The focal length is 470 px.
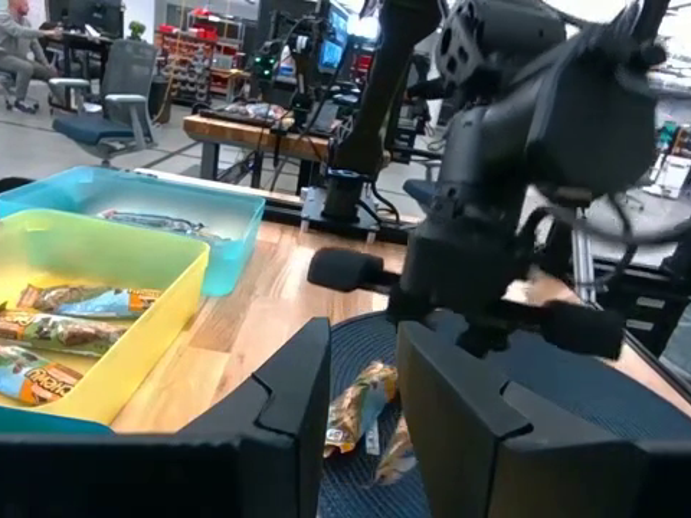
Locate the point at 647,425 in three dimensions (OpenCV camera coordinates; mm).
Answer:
(275, 152, 429)

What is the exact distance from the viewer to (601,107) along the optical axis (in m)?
0.22

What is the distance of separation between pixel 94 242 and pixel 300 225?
0.38 m

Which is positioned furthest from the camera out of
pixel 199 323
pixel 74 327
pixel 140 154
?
pixel 140 154

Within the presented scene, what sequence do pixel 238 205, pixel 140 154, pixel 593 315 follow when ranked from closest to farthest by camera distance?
pixel 593 315
pixel 238 205
pixel 140 154

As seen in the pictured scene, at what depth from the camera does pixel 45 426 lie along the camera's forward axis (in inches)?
9.05

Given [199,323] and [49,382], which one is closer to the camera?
[49,382]

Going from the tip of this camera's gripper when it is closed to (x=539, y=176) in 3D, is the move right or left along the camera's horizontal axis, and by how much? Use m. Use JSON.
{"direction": "right", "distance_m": 0.088}

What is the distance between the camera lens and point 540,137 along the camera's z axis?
0.22m

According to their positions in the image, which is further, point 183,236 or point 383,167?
point 383,167

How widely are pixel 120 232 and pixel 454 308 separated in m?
0.36

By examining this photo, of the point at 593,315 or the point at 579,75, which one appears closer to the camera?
the point at 579,75

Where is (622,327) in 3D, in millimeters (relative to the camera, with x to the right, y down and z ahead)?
(162, 40, 276)

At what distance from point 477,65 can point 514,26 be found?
3.9cm

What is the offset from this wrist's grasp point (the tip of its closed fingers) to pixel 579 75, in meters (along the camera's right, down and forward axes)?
(0.102, -0.105, 0.109)

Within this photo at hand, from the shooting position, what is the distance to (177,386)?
0.37 meters

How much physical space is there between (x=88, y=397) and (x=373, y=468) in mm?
192

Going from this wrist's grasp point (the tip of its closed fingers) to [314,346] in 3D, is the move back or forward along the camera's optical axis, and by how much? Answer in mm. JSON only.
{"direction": "back", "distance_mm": 22}

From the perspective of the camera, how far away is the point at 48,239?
47.4 cm

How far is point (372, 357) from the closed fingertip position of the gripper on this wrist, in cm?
35.5

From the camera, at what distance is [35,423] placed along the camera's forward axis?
228mm

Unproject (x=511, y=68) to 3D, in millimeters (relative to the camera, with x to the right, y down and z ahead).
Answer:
(102, -118, 290)

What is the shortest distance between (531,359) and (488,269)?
0.30 metres

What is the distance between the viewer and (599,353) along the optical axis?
0.28 m

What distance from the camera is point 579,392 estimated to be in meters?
0.47

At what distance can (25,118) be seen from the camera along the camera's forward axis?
190.20 inches

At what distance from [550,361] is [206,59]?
14.966 ft
